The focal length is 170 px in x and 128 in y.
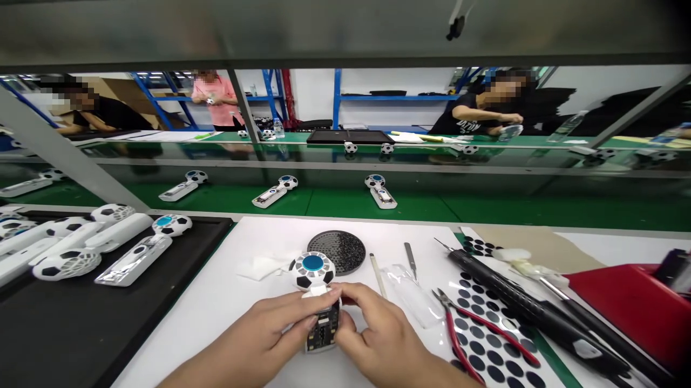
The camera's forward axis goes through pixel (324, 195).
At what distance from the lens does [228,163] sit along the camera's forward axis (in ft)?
2.88

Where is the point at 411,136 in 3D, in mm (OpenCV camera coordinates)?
(560, -505, 1086)

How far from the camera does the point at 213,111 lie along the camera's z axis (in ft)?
5.69

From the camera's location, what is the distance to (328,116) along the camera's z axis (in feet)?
8.80

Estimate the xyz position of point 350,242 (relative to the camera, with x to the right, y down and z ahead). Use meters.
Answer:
(0.056, 0.131, 0.356)

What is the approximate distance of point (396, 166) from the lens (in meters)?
0.74

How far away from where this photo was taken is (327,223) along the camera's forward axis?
404 mm

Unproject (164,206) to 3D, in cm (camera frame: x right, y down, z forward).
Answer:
(-49.6, 4.6, 52.4)

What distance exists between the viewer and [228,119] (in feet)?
6.14

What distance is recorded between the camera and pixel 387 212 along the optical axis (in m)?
0.48

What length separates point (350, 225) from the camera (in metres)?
0.40

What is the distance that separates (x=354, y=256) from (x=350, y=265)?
0.02 m

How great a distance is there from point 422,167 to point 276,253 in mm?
712

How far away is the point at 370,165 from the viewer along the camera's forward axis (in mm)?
728
